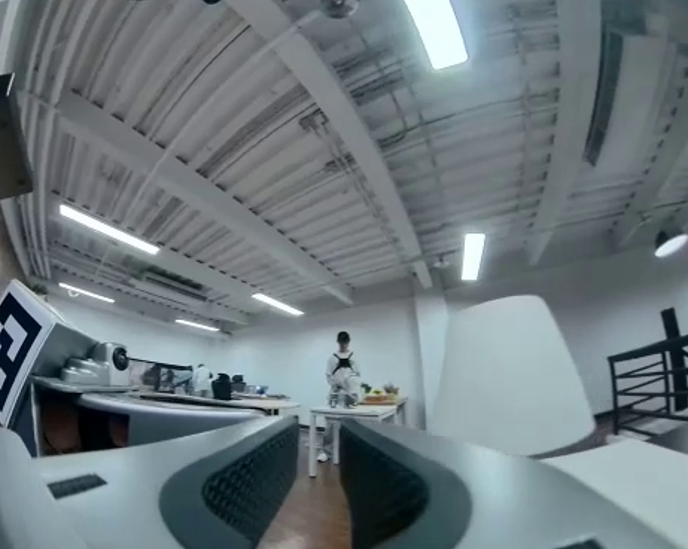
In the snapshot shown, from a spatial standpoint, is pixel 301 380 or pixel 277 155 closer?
pixel 277 155

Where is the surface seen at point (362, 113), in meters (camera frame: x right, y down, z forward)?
(0.160, -1.249, 1.577)

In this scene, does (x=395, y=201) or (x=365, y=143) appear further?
(x=395, y=201)

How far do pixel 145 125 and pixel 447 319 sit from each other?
4.30 m

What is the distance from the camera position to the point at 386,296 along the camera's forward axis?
160.47 inches

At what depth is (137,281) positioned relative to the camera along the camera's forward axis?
2.89 m

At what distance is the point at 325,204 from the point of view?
2.44m

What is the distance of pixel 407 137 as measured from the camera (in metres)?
1.76

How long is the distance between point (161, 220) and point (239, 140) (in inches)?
62.92

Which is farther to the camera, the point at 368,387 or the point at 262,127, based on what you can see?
the point at 368,387

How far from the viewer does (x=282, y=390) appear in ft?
13.65

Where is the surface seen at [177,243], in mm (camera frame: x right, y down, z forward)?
(-2350, -505, 2724)

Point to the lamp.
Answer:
(670, 244)

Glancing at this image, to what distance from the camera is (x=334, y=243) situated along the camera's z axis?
10.098 feet

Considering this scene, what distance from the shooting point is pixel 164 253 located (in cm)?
268.5

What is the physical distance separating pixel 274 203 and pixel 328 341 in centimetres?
281.9

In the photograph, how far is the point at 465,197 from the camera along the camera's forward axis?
7.686 feet

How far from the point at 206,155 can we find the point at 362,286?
3358mm
